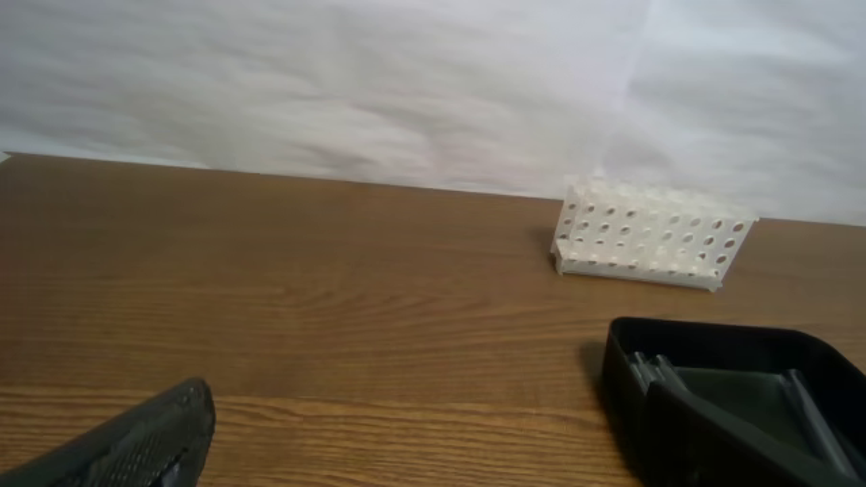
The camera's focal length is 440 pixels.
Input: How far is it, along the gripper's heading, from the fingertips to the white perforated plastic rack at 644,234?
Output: approx. 14.3 inches
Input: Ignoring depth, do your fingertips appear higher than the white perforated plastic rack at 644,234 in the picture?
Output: no
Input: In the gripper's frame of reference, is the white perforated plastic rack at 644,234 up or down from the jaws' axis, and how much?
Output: 4.9 inches down
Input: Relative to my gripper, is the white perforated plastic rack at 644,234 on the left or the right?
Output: right
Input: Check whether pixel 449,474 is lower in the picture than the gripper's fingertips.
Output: yes
